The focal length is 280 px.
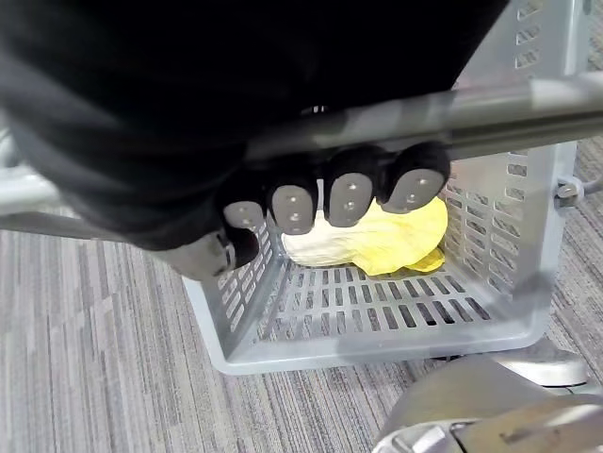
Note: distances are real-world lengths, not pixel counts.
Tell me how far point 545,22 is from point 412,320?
0.255 meters

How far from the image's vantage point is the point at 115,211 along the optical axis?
6.6cm

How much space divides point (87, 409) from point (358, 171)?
3.107 ft

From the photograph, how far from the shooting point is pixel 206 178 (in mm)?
68

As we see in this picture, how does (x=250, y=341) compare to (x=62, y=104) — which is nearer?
(x=62, y=104)

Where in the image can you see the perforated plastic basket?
(377, 330)

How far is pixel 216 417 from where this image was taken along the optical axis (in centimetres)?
62.0

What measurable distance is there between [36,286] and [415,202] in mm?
1215

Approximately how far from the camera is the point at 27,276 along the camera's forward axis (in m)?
0.946

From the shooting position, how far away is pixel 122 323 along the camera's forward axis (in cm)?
77.0

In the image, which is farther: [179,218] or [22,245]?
[22,245]

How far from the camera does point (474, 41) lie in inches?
2.45

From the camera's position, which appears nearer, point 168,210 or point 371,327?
point 168,210

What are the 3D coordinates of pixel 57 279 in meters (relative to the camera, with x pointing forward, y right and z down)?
(0.900, -0.749, 0.134)

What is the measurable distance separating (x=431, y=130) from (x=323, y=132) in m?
0.029

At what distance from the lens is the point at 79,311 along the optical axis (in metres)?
0.827

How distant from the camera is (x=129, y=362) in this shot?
0.724 meters

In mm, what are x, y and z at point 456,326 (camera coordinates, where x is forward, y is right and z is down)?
(272, 155, 84)

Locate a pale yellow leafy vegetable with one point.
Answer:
[396, 237]
